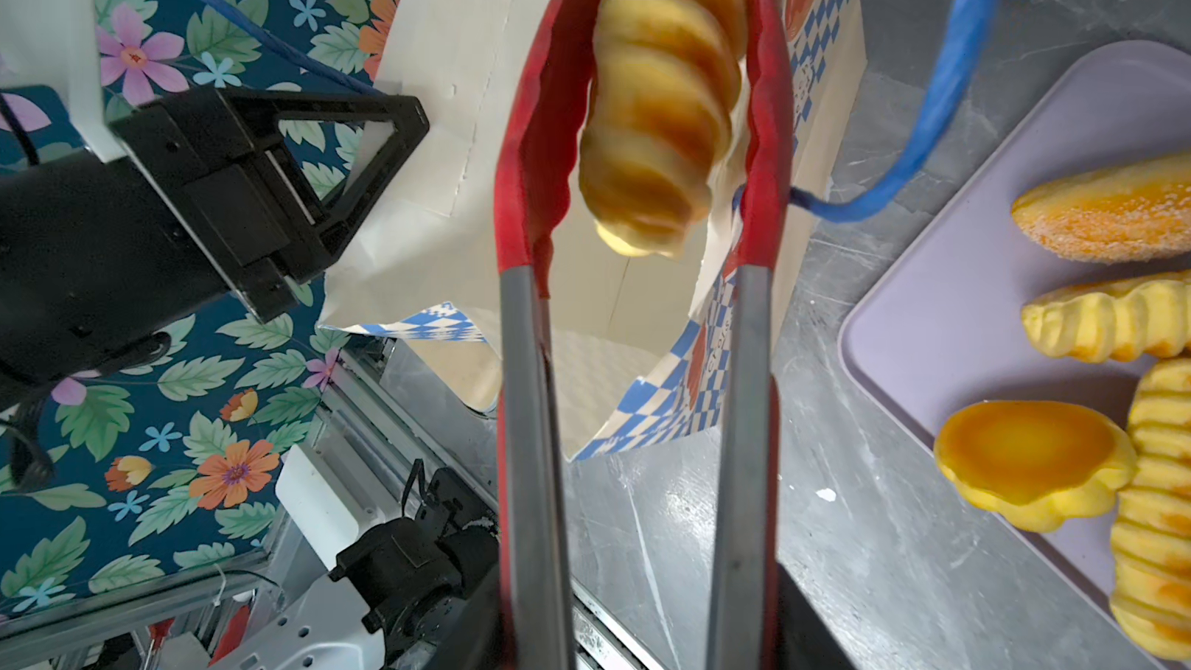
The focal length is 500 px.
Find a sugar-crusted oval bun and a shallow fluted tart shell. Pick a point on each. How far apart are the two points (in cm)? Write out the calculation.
Sugar-crusted oval bun: pixel (1150, 198), depth ≈ 26.3 cm
Shallow fluted tart shell: pixel (1028, 460), depth ≈ 28.2 cm
Offset across the image ≈ 14.5 cm
Depth offset = 28.2 - 26.3 = 1.9 cm
Total distance = √(offset across the image² + depth offset²) = √(14.5² + 1.9²) = 14.6 cm
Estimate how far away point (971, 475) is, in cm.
29.7
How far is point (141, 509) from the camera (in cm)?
52.3
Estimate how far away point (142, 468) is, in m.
0.508
